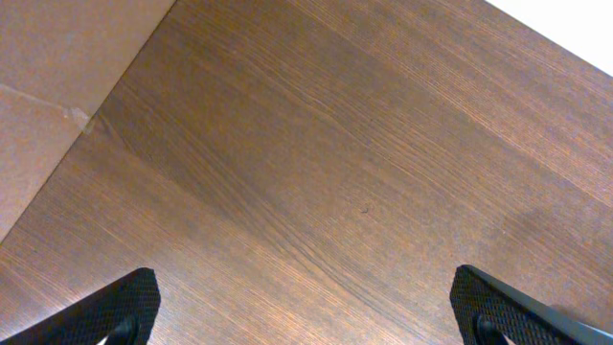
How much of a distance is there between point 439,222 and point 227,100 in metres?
0.309

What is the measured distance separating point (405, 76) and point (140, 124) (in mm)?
349

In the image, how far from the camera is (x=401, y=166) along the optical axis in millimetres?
391

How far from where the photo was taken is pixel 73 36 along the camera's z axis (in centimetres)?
41.2

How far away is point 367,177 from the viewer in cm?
39.0

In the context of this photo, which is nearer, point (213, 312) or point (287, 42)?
point (213, 312)

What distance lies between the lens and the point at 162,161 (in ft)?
1.296

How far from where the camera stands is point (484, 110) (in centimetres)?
39.6

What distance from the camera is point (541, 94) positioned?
397 millimetres

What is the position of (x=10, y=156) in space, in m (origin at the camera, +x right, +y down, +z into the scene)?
(-0.386, -0.022, 0.398)

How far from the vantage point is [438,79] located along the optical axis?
1.313 ft

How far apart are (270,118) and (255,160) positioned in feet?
0.188

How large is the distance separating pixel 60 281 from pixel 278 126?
33.3cm

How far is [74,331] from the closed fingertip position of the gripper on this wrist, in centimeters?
5.7

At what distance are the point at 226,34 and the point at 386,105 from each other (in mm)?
230

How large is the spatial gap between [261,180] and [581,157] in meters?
0.406

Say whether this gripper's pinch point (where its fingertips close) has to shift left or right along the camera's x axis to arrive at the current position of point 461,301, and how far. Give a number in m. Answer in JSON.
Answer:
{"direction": "right", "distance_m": 0.046}

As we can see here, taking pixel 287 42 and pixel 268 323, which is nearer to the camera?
pixel 268 323

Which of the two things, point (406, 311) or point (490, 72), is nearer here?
point (406, 311)

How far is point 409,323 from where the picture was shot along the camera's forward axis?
1.225ft

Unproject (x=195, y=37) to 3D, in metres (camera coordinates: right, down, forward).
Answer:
(-0.149, -0.179, 0.410)

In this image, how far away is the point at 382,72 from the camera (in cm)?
40.2

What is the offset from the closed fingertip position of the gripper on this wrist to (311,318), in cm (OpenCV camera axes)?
(0.5, 14.2, 28.0)

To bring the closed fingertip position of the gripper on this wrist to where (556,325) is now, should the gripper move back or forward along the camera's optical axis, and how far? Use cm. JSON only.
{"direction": "back", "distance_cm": 3.6}

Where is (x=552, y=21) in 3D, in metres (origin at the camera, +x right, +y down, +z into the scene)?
(0.309, -0.193, 0.391)
